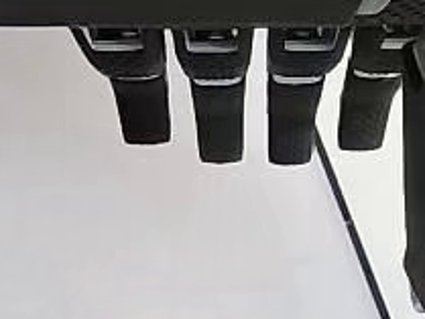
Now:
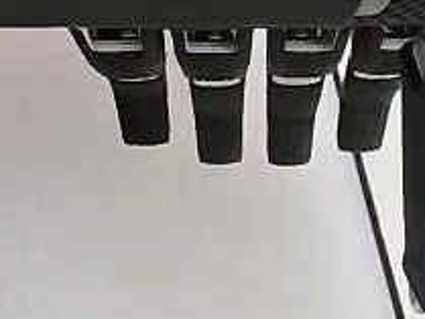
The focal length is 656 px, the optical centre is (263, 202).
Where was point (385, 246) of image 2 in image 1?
hidden
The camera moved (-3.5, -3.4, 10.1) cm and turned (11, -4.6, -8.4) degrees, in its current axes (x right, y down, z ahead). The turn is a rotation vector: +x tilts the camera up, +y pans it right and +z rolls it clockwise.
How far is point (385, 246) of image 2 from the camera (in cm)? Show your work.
Same point in image 1: hidden, so can't triangulate
Estimated depth ≈ 149.2 cm
